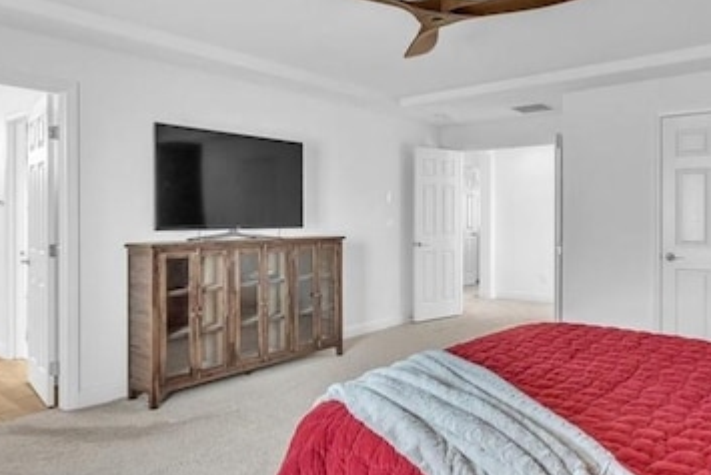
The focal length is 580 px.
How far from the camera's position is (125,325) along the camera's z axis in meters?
4.14

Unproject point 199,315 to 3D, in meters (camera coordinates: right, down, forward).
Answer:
(-1.02, 0.52, 4.08)

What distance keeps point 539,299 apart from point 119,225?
5605 millimetres

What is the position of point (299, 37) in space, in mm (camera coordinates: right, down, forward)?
(-337, -1293, 3814)

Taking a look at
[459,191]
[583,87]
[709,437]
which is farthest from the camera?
[459,191]

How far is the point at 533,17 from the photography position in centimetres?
327

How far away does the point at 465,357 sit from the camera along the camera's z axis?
7.55 ft

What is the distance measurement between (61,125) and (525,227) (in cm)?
592

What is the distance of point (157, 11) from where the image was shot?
3445 mm

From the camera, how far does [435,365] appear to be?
196 centimetres

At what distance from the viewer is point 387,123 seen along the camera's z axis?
19.8 ft

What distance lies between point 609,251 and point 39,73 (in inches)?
163

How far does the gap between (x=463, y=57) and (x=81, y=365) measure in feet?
10.7

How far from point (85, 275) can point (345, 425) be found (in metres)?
2.83

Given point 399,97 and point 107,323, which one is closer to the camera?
point 107,323

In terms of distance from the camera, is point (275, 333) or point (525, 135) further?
point (525, 135)

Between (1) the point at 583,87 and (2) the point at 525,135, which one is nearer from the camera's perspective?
(1) the point at 583,87

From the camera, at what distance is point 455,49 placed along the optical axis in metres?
3.94

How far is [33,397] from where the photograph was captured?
164 inches

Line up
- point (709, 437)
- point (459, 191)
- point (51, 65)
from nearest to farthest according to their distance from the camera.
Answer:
1. point (709, 437)
2. point (51, 65)
3. point (459, 191)

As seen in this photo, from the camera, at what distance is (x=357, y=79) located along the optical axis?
192 inches

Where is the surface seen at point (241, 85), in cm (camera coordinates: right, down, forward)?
(-86, -120, 472)

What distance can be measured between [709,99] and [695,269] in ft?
4.16
